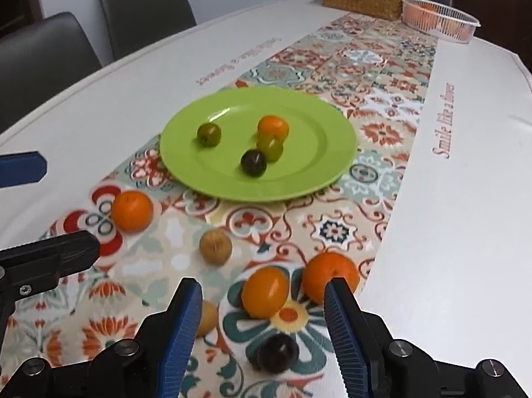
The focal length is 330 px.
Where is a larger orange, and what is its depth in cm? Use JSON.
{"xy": [330, 264], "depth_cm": 22.6}
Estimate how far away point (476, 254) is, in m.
0.264
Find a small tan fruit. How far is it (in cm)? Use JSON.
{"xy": [215, 245], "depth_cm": 25.1}
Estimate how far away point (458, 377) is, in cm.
6.7
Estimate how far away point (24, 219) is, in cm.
29.7
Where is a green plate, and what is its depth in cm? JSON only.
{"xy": [321, 142], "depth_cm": 37.0}
